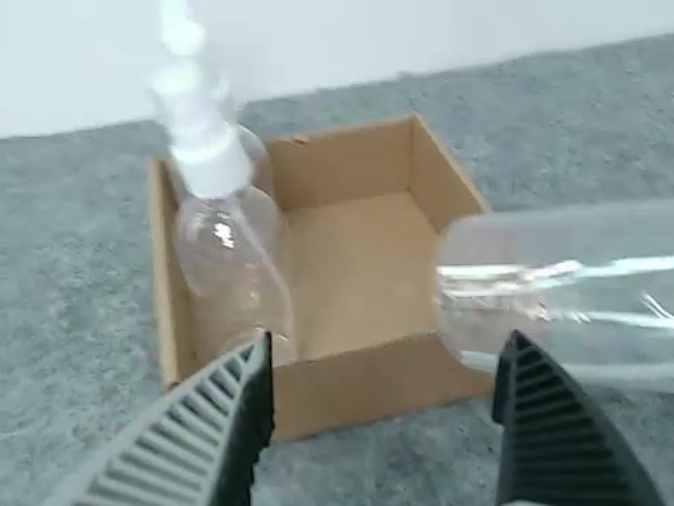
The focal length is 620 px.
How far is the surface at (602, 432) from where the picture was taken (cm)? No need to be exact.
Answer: Somewhere near 10 centimetres.
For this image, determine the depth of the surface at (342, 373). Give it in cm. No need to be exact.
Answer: It's 27 centimetres away.
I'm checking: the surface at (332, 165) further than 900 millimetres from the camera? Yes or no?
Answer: no
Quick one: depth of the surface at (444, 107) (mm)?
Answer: Its depth is about 527 millimetres.
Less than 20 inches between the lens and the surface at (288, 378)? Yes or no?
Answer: yes
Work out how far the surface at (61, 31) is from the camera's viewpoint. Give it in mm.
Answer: Somewhere near 502 millimetres.
